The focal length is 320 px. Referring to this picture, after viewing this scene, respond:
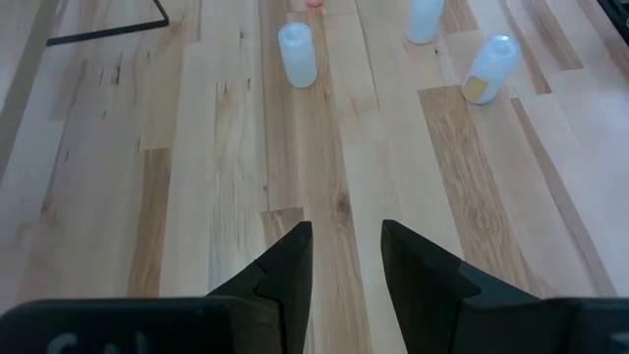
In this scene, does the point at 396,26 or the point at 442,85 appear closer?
the point at 442,85

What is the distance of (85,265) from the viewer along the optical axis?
289mm

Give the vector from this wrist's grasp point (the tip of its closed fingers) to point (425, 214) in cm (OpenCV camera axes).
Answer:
(8.6, 1.1, 17.5)

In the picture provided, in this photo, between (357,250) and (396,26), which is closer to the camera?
(357,250)

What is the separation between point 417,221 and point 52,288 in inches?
13.04

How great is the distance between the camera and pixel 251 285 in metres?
0.064

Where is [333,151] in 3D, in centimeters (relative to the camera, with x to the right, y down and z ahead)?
(1.6, -2.9, 31.7)

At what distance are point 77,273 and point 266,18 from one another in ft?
1.151

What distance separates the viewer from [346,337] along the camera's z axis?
24.8cm

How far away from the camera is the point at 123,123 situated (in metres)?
0.353

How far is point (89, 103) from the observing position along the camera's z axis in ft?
1.208

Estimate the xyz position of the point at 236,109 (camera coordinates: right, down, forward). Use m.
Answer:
(-0.089, -0.078, 0.348)

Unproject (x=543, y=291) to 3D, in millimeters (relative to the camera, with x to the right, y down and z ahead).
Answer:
(180, 88, 252)

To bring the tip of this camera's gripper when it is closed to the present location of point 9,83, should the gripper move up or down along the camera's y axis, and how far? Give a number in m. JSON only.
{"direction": "up", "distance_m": 0.076}

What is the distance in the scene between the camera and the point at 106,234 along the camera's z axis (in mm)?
300

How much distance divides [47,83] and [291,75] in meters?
0.307

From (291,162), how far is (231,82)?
0.425ft

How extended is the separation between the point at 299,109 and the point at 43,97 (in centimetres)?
31.1

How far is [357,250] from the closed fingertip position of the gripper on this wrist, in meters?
0.173

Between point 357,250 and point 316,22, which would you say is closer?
point 357,250

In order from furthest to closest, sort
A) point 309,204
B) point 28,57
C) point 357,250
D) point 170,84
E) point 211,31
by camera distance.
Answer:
point 211,31
point 170,84
point 309,204
point 357,250
point 28,57

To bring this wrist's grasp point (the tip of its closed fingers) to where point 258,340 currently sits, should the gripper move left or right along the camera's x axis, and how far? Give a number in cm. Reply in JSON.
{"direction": "left", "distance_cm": 1.9}

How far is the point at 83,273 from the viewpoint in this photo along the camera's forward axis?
286 mm

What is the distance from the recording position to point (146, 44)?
15.81 inches

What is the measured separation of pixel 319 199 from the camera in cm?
29.8

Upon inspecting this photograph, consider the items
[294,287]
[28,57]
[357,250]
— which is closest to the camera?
[294,287]

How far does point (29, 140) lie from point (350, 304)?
0.390m
